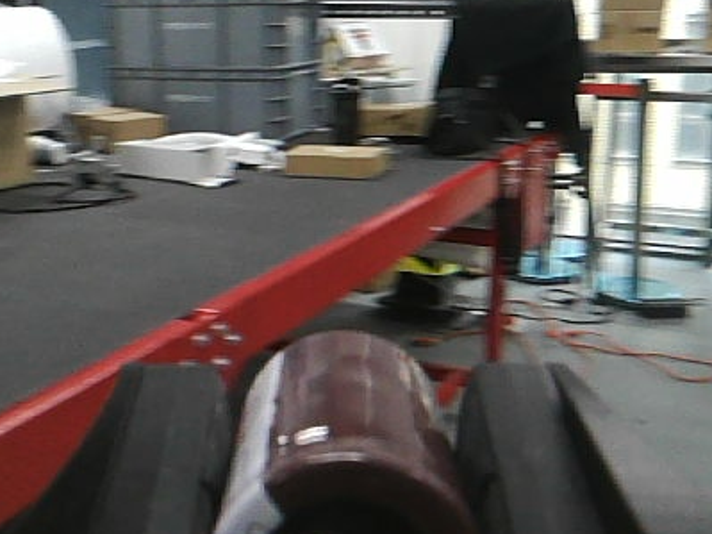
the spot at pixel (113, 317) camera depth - 1.13m
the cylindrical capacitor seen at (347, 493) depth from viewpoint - 0.09m
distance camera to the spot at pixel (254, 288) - 1.24m
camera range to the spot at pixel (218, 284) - 1.24m
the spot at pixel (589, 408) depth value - 0.11m
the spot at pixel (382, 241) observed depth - 1.56m
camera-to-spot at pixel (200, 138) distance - 2.12m
